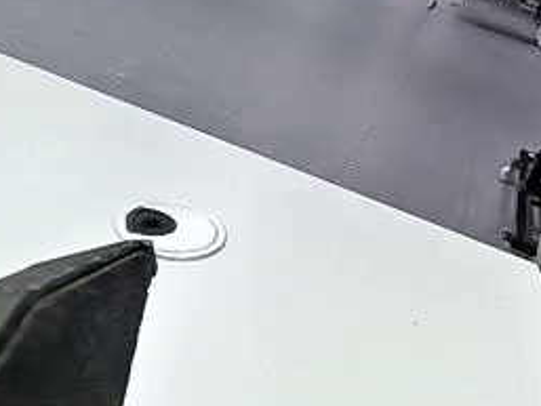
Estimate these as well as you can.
**Is the point at (367, 396) less than 420 millimetres from the camera? Yes or no?**
yes

**Is the point at (224, 247) less than 590 millimetres from the camera? Yes or no?**
yes

**Is the point at (78, 150) less than 180 millimetres from the camera? Yes or no?**
no

**Is the point at (68, 318) less than 100 millimetres from the camera? Yes or no?**
yes

**Is the point at (293, 213) less than 300 millimetres from the camera? Yes or no?**
no

